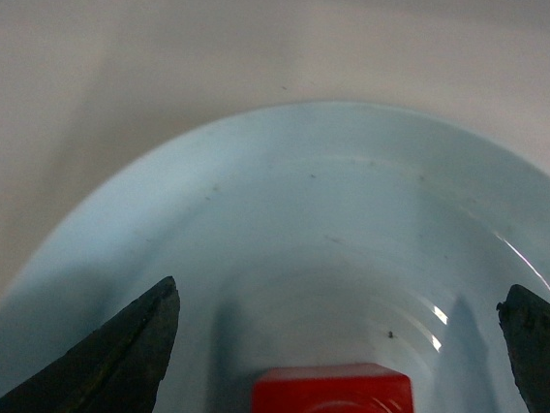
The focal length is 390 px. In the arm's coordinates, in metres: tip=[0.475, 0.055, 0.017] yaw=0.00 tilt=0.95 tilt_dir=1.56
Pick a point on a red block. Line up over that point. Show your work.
Red block: at (334, 397)
Going straight down, the gripper lands at: (336, 300)
Gap right in the image ≈ -0.002 m
Gap up in the image ≈ -0.026 m
Image right, in the arm's axes = (cos(yaw), sin(yaw)) = (cos(0.00), sin(0.00)) = (1.000, 0.000)
Image up, in the arm's axes = (-sin(yaw), cos(yaw)) = (0.000, 1.000)
Move = gap right · image right + gap up · image up = -0.002 · (1.000, 0.000) + (-0.026) · (0.000, 1.000) = (-0.002, -0.026) m
New position = tip + move = (0.475, 0.055) + (-0.002, -0.026) = (0.473, 0.029) m
Length of the move = √((-0.002)² + (-0.026)²) = 0.026 m
Lined up before the move (within 0.02 m)? 0.026 ≥ 0.02, so no
